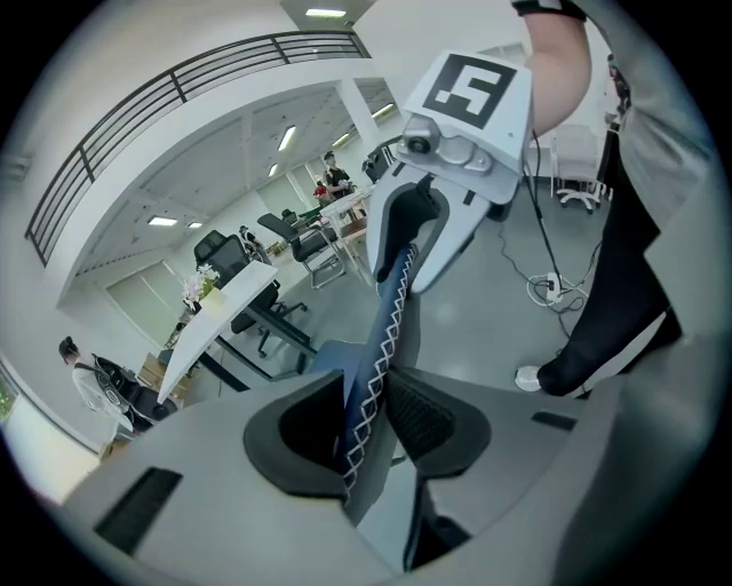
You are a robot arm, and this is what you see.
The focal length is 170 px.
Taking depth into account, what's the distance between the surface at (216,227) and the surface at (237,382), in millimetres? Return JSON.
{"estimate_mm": 5784}
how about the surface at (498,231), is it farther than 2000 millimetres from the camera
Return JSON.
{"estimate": false}
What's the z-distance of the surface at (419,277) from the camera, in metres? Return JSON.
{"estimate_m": 0.129}
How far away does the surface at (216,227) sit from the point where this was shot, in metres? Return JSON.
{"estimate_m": 4.202}
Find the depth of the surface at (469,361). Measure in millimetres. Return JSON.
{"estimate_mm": 768}
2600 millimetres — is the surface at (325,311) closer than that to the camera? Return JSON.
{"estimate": true}
